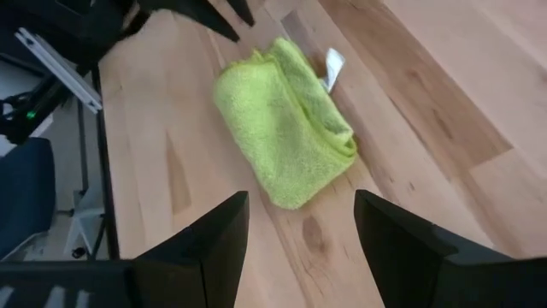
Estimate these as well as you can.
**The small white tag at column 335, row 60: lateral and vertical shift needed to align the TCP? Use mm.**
right 42; up 48

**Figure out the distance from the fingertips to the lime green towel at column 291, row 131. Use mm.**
124

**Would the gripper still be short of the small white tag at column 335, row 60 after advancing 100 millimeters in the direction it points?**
yes

